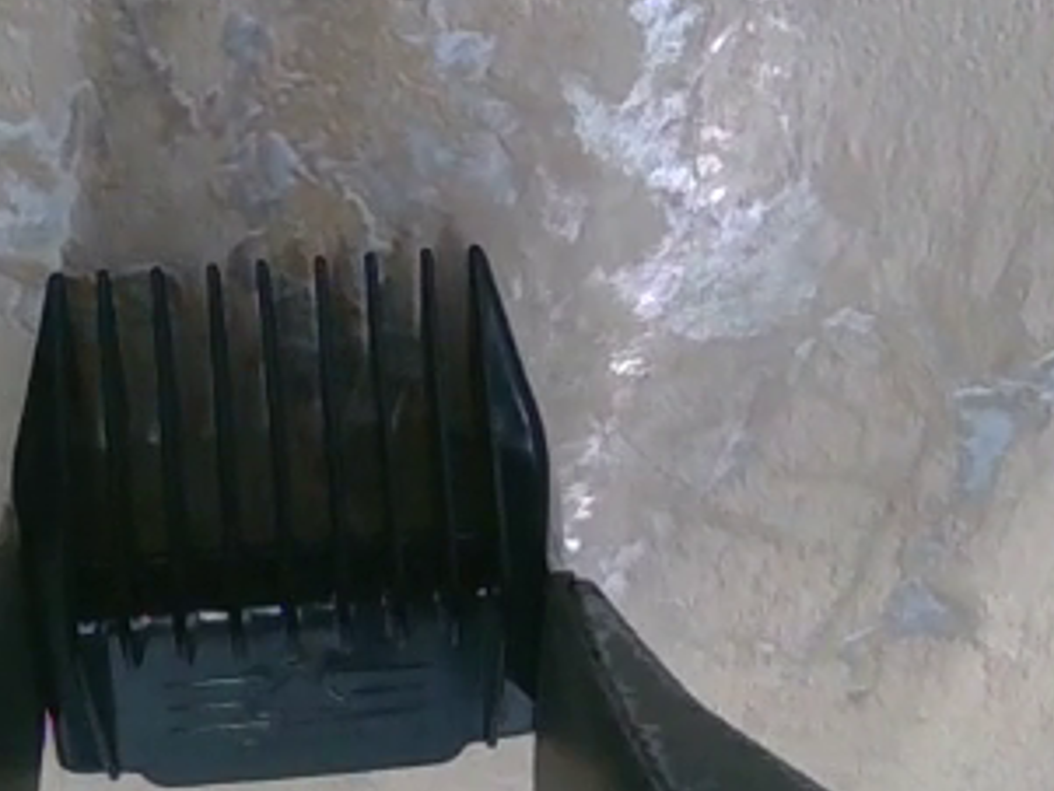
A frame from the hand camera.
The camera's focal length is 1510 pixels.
the black comb attachment est. width ... 48 mm.
